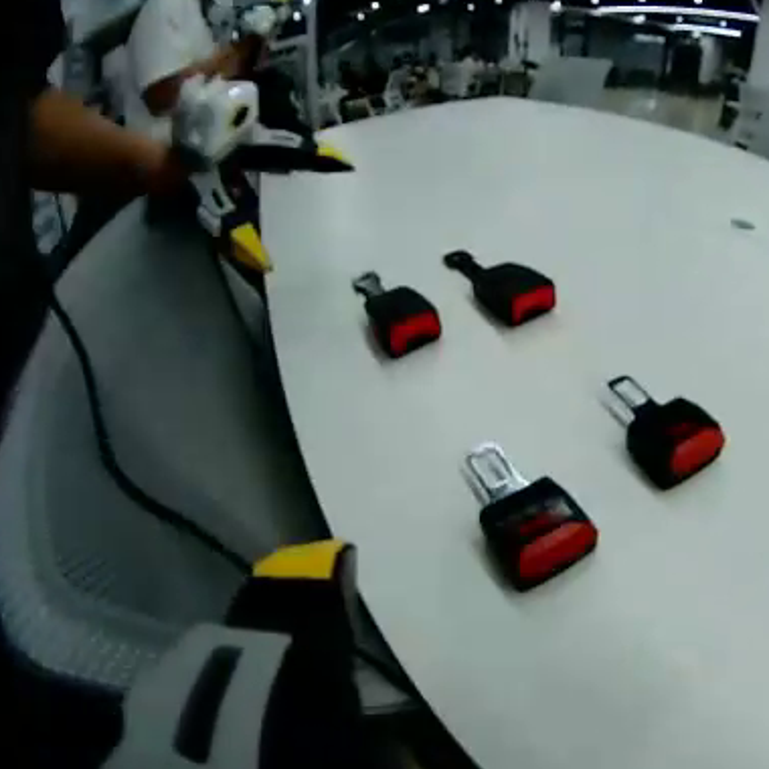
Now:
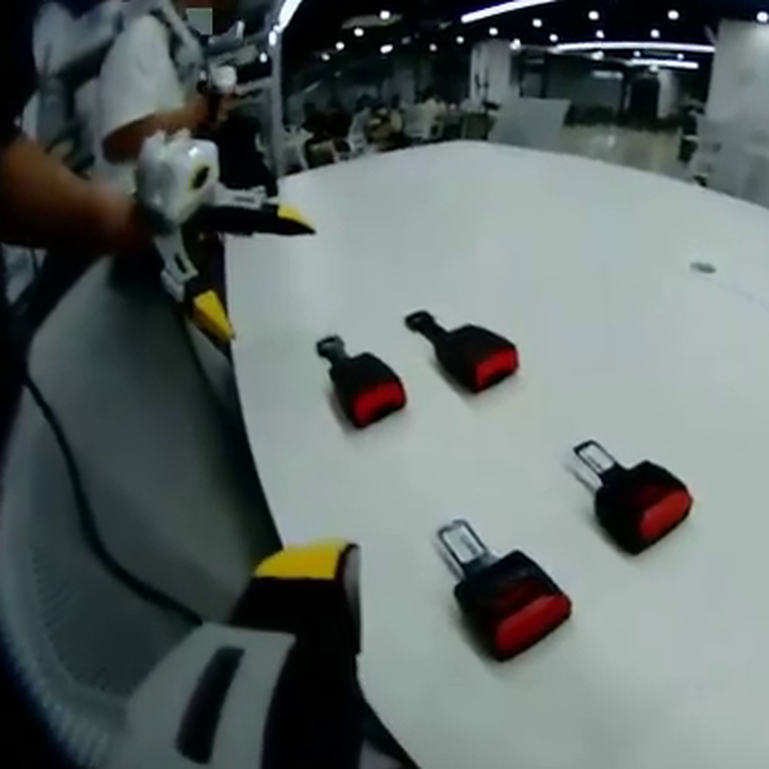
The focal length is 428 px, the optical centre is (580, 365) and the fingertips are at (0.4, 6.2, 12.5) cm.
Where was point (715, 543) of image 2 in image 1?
[745, 486]
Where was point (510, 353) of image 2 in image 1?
[548, 289]
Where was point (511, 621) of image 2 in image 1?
[534, 549]
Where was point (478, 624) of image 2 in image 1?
[501, 551]
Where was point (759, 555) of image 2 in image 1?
out of view
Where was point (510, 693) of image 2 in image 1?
[530, 625]
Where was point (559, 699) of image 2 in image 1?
[579, 635]
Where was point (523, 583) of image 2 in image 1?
[549, 510]
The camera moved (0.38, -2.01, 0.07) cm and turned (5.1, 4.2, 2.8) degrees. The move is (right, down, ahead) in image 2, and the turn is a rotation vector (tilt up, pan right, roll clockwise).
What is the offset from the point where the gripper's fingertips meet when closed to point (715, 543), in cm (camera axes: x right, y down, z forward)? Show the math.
Match in image 1: (745, 486)
Lens distortion: too large to triangulate
Estimated depth ≈ 25.7 cm
Right of the camera ≈ 9.0 cm
Down from the camera ≈ 11.8 cm
From the fingertips = (right, down, depth) − fingertips = (9.0, 11.8, 25.7) − (0.4, 6.2, 12.5) = (8.6, 5.6, 13.2) cm
Would closing now pinch that exact spot? no
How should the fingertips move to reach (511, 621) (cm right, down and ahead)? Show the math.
Match in image 1: (534, 549)
Lens distortion: too large to triangulate
Estimated depth ≈ 18.0 cm
Right of the camera ≈ -3.4 cm
Down from the camera ≈ 12.5 cm
From the fingertips = (right, down, depth) − fingertips = (-3.4, 12.5, 18.0) − (0.4, 6.2, 12.5) = (-3.8, 6.3, 5.5) cm
Would closing now pinch that exact spot? no
